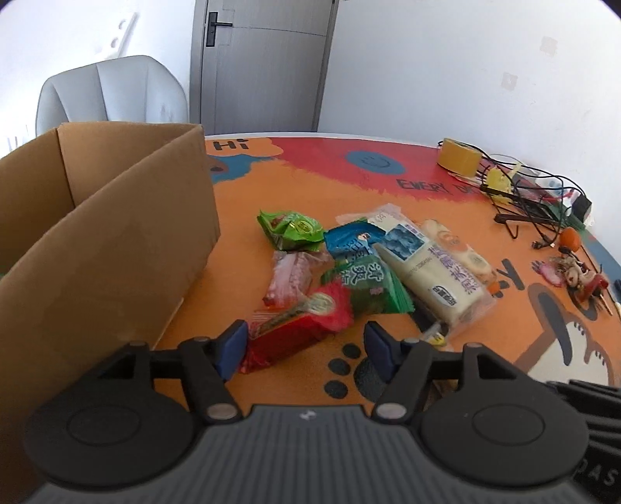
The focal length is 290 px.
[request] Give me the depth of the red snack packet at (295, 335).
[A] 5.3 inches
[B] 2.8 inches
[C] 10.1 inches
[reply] A
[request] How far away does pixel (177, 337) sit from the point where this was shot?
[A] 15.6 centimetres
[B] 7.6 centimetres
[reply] A
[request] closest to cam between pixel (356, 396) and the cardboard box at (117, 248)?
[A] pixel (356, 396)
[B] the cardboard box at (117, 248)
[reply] B
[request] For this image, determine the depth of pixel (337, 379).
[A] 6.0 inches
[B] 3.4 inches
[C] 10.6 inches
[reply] A
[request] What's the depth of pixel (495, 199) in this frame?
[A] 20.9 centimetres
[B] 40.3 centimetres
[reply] B
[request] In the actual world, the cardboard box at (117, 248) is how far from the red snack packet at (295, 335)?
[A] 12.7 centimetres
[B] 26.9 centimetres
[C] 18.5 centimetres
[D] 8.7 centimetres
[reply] D
